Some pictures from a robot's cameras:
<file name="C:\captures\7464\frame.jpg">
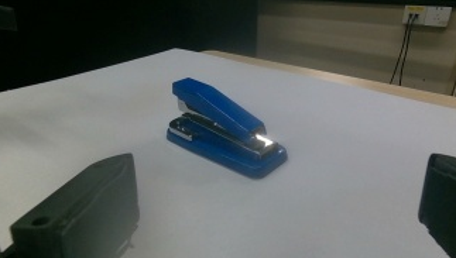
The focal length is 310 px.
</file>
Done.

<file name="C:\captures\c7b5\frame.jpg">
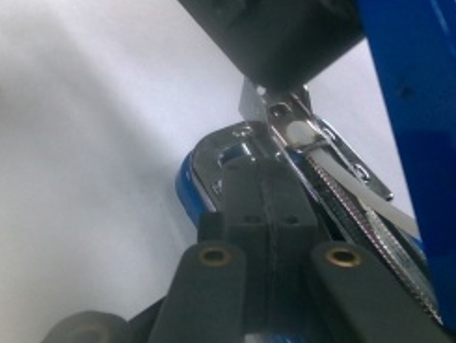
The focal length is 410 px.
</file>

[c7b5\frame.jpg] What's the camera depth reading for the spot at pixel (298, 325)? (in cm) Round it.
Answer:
approximately 8 cm
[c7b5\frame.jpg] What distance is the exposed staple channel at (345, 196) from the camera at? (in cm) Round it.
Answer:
approximately 10 cm
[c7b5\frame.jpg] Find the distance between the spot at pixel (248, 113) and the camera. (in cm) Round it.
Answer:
approximately 12 cm
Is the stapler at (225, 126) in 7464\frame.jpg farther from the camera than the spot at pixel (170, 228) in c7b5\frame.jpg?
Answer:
yes
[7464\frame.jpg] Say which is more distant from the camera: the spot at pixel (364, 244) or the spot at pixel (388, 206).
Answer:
the spot at pixel (388, 206)
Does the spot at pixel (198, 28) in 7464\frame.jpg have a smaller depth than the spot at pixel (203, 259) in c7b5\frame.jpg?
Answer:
no
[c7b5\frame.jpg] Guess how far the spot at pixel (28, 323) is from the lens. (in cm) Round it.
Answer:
approximately 11 cm
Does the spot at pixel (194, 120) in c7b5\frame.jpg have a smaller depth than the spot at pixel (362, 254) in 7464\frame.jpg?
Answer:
yes
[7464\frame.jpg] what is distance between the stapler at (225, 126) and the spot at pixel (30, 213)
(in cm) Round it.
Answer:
approximately 23 cm
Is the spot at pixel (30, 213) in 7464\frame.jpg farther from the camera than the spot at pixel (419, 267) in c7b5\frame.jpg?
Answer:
no
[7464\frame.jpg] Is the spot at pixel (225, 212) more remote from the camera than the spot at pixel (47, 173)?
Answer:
no
